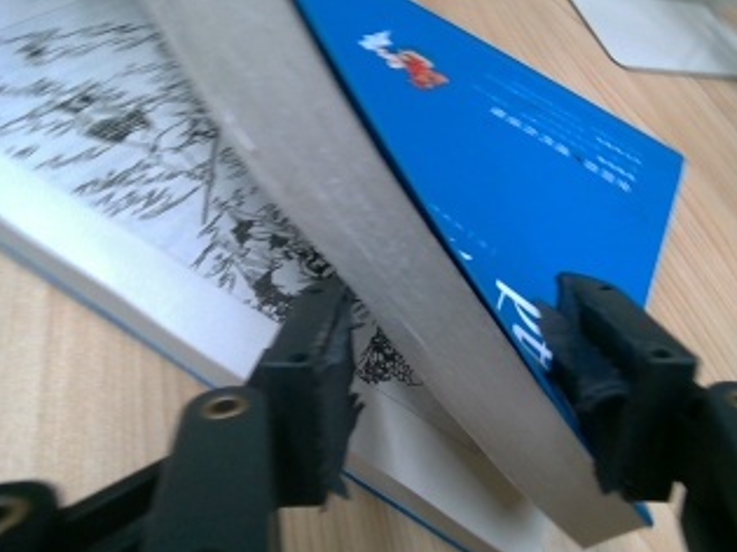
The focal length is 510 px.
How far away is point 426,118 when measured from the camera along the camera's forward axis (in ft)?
0.533

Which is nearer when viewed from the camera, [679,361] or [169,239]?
[679,361]

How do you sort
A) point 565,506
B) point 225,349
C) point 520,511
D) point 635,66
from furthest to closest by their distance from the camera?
point 635,66 → point 225,349 → point 520,511 → point 565,506

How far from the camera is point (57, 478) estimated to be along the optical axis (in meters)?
0.120

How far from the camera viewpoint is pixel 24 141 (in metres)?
0.162

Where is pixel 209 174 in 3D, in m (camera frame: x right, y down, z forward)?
(-0.051, -0.033, 0.168)

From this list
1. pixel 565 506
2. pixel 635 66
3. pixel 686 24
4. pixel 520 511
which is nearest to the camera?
pixel 565 506

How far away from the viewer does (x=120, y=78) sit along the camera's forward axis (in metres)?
0.186

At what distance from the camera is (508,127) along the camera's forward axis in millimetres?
172

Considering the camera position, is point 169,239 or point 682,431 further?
point 169,239

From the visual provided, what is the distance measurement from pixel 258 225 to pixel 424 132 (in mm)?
59

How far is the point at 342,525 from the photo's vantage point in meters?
0.125

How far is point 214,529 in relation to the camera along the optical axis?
4.9cm

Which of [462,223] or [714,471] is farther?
[462,223]

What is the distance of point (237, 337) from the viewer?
0.450 feet

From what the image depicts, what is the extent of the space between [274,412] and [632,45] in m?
0.324

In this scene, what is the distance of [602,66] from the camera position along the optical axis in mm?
276

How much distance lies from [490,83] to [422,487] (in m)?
0.142

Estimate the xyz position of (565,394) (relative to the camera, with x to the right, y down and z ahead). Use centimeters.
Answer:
(3.3, 2.0, 8.3)

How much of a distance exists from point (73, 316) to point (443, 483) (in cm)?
10.6

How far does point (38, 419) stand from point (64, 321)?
26 millimetres

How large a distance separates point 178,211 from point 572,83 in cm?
21.0

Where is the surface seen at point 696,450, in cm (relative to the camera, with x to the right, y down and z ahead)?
(4.4, 2.3, 6.4)
